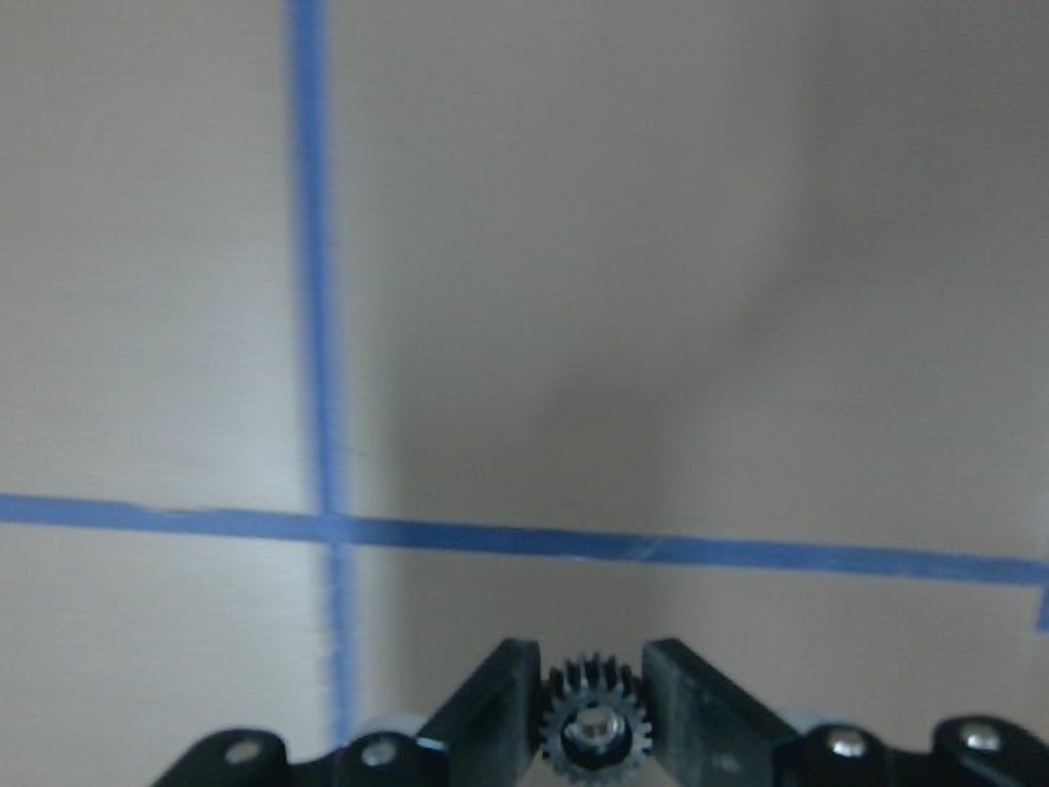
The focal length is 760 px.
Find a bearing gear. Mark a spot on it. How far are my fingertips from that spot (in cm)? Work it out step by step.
Where the fingertips would meet: at (587, 669), depth ≈ 16.0 cm
Bearing gear: at (617, 728), depth ≈ 12.3 cm
Forward = object depth − fingertip depth = 12.3 − 16.0 = -3.7 cm
Right of the fingertips ≈ 0.2 cm
Down from the fingertips ≈ -0.4 cm
Total distance = √(forward² + right² + down²) = √((-3.7)² + 0.2² + (-0.4)²) = 3.7 cm
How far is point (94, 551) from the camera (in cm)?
25.9
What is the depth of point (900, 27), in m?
0.22
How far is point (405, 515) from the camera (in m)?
0.25
